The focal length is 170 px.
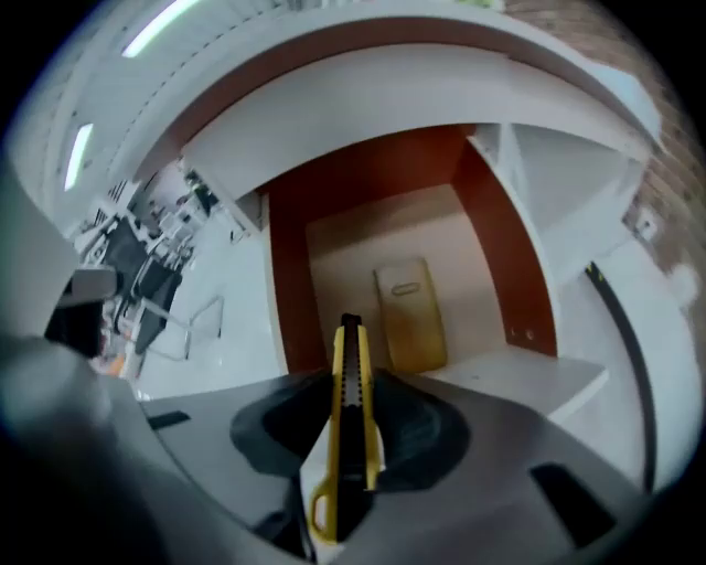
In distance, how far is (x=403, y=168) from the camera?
0.704 feet

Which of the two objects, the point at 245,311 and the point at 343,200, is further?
the point at 245,311

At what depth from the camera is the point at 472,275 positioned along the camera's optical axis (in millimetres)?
222

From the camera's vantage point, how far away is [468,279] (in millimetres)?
223

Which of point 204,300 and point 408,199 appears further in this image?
point 204,300

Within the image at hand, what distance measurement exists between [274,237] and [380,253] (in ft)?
0.51

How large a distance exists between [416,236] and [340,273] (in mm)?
135

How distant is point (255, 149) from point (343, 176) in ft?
0.42

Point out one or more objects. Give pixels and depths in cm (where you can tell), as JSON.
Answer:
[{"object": "open drawer", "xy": [355, 260], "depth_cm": 26.3}, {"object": "yellow utility knife", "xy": [350, 414]}]

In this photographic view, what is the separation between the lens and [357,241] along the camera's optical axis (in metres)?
0.27

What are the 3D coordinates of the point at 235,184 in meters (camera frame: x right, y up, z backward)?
(-0.124, 0.105, -0.136)

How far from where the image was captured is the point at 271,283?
18.5 cm

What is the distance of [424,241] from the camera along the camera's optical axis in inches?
9.72

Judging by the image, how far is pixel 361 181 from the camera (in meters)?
0.23

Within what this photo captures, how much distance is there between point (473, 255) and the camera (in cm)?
22.5

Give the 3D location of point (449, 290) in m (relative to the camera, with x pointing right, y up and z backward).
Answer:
(0.139, -0.008, -0.227)

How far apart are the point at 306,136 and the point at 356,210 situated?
0.17 meters
